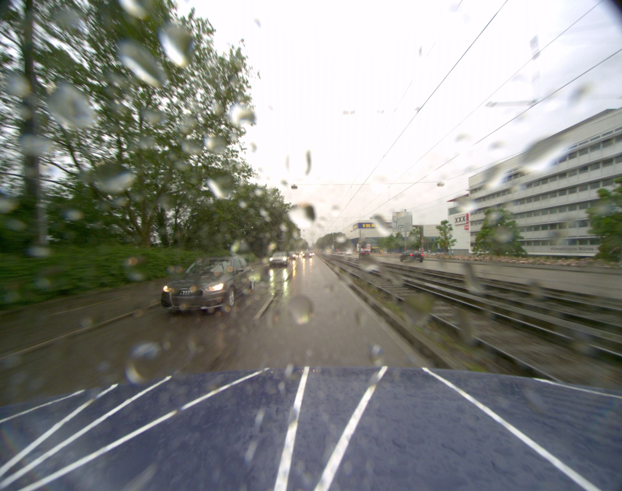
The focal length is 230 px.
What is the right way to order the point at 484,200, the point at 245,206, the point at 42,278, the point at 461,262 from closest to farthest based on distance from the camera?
1. the point at 42,278
2. the point at 461,262
3. the point at 245,206
4. the point at 484,200

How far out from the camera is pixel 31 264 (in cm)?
699

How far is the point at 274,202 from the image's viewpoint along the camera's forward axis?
42.1 meters

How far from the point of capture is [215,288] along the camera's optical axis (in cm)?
564

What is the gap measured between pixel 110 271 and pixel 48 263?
204 cm

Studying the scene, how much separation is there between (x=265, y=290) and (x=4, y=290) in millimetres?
7154

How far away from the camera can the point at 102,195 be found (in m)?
15.0

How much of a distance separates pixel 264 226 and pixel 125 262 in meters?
27.0

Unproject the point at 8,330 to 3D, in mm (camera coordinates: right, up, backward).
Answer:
(-6341, -1791, -4659)

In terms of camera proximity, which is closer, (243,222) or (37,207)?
(37,207)

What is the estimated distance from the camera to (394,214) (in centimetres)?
4086

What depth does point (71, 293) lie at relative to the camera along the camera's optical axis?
25.6 feet

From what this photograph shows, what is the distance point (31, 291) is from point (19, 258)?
7.02 ft

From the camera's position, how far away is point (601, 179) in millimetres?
42153

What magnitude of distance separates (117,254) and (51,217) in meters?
2.81

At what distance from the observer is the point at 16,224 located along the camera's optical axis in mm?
6972

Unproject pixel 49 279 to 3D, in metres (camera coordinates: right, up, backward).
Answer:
(-8.06, -1.04, -6.91)

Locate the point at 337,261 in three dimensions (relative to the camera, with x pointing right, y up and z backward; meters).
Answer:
(3.67, -2.30, -32.31)

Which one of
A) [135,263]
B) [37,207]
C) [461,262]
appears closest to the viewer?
[37,207]

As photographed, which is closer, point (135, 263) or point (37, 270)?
point (37, 270)

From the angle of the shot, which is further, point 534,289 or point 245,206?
point 245,206

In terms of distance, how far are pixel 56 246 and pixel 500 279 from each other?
70.3 ft

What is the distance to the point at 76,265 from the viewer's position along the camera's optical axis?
7.96m
